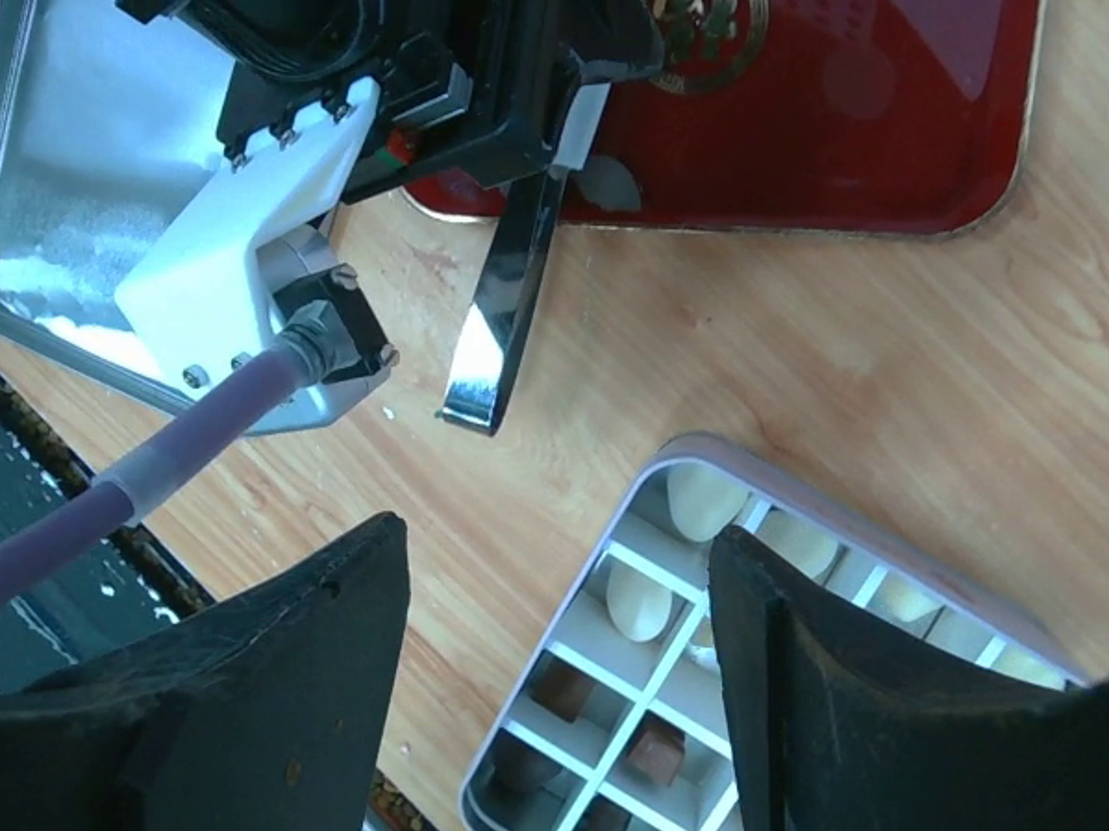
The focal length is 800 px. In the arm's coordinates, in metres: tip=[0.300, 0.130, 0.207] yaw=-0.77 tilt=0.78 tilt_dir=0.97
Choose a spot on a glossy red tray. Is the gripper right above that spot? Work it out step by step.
Glossy red tray: at (828, 119)
Spot straight below the gripper: (657, 431)
Error right in the picture ~ 0.067 m
Error up in the picture ~ 0.122 m
Picture right, in the arm's axes = (cos(yaw), sin(yaw)) = (cos(-0.77), sin(-0.77)) = (0.718, -0.696)
Picture up, in the arm's axes = (-sin(yaw), cos(yaw)) = (0.696, 0.718)
Move = error right * picture right + error up * picture up = 0.067 * (0.718, -0.696) + 0.122 * (0.696, 0.718) = (0.133, 0.041) m
New position = tip + move = (0.300, 0.130) + (0.133, 0.041) = (0.433, 0.171) m
Distance to move = sqrt(0.133**2 + 0.041**2) = 0.139 m
Lined up (within 0.02 m)? 0.139 >= 0.02, so no
